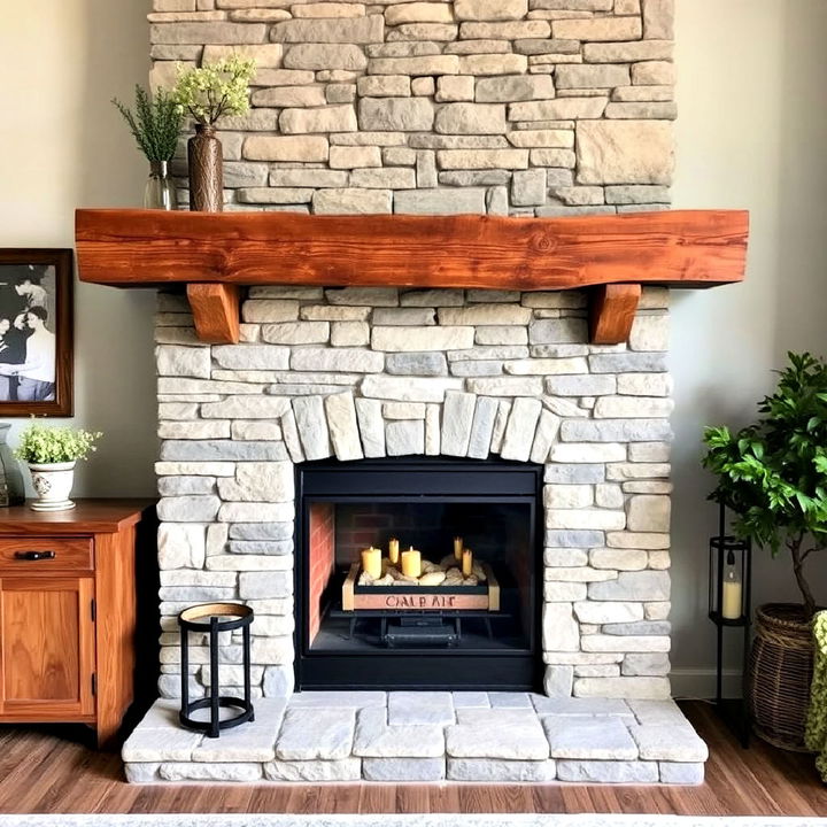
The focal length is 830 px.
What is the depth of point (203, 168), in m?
2.582
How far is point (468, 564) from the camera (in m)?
2.984
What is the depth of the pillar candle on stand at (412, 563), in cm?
298.2
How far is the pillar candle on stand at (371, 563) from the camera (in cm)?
299.8
